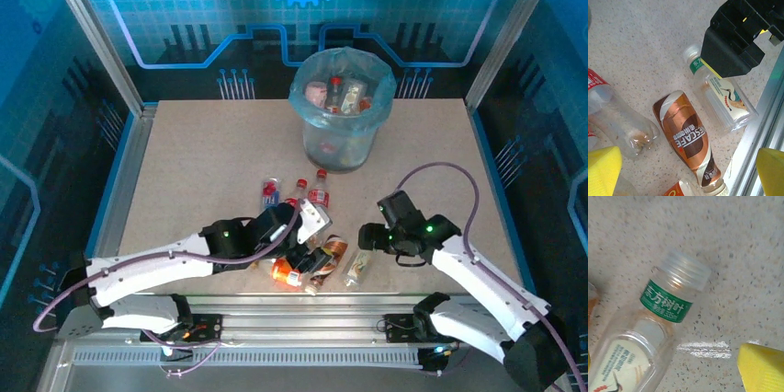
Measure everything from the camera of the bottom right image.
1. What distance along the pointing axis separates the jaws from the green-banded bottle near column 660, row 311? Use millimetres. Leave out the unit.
42
